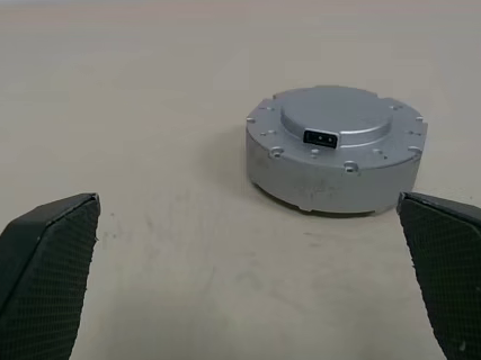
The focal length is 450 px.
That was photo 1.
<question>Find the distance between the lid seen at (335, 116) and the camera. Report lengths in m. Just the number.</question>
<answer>0.204</answer>
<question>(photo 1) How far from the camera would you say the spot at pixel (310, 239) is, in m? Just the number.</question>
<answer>0.191</answer>
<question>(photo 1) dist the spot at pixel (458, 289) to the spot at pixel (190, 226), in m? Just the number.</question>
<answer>0.131</answer>
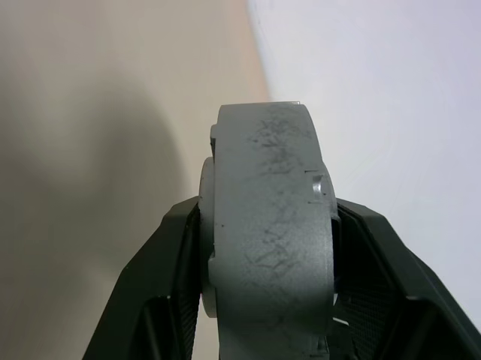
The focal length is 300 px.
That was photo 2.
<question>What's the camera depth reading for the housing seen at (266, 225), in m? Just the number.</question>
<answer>0.070</answer>
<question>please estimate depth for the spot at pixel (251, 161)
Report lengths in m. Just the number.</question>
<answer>0.080</answer>
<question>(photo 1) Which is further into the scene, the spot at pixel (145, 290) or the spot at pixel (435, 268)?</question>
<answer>spot at pixel (145, 290)</answer>
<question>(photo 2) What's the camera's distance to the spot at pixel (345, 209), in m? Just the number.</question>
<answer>0.084</answer>
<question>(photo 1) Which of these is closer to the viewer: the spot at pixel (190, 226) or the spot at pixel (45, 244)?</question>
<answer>spot at pixel (45, 244)</answer>
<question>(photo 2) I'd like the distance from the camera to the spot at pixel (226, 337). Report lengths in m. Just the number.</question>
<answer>0.074</answer>
